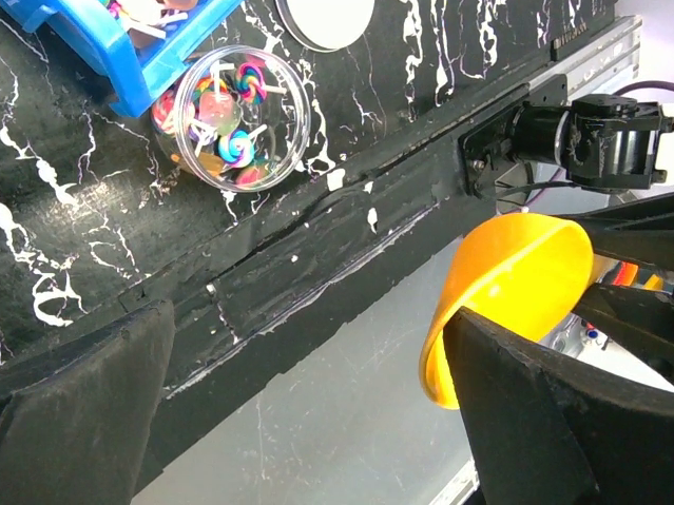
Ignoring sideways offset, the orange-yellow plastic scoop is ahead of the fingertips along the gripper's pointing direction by 1.3 inches.
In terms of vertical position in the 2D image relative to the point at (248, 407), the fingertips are further up.
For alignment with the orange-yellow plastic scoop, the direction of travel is right.
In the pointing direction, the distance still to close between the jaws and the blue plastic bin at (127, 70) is 3.8 inches.
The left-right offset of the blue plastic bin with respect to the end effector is 3.0 inches left.
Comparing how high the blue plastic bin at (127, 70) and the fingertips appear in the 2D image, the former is higher.
